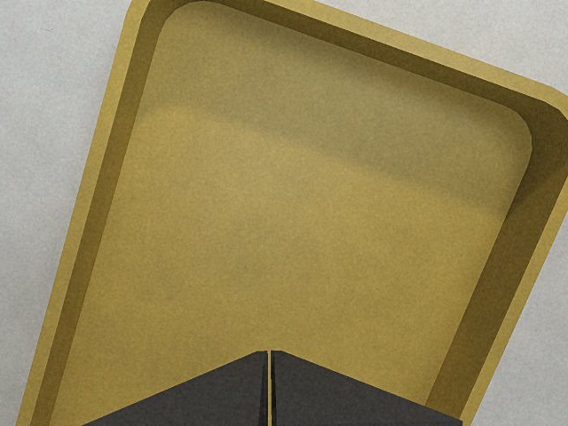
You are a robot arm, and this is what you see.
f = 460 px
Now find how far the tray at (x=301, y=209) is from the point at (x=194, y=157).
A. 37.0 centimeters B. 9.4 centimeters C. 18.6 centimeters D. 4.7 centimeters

D

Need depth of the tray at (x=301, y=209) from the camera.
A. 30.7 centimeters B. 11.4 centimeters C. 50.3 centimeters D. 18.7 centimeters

D

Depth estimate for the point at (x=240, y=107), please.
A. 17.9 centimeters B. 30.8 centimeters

A

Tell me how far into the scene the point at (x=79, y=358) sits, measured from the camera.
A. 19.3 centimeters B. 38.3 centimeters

A

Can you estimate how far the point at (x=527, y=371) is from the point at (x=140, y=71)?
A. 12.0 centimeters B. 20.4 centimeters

B

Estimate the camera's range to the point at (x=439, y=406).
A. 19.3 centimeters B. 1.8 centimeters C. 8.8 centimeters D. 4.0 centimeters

A

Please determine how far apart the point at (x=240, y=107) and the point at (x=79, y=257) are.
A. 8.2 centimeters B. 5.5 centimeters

A

